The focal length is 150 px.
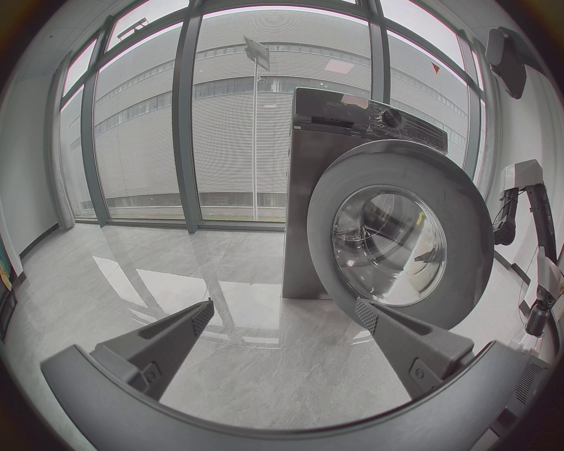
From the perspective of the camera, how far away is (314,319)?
24.24 inches

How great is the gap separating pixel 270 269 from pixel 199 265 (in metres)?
0.459

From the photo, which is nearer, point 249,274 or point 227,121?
point 249,274

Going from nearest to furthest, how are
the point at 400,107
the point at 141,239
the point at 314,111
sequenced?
the point at 314,111 < the point at 400,107 < the point at 141,239

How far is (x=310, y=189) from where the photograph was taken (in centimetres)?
45.7

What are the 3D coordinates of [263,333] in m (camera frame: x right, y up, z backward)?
(-0.074, -0.450, -0.554)

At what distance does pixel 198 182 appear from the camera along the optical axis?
1.191m

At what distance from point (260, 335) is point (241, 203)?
1.014 meters

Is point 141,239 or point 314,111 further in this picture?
point 141,239

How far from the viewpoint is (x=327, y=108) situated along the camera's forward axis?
341 millimetres

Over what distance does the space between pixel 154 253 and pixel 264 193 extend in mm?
999

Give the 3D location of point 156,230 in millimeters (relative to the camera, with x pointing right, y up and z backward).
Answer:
(-1227, -53, -1236)

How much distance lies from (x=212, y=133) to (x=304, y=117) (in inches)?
38.58

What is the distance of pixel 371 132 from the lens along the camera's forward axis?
36.3 centimetres

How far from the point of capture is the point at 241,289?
0.760 metres

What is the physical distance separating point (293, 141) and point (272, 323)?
2.287 ft

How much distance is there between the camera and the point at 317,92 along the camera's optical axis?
32.7cm

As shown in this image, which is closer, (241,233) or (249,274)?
(249,274)

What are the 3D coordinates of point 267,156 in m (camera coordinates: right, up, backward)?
(-0.109, 0.526, -1.109)

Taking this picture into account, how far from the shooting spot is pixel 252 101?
91.4cm

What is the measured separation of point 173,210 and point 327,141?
58.17 inches

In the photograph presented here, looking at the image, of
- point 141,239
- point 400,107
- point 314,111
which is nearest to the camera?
point 314,111

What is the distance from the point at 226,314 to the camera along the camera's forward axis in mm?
620
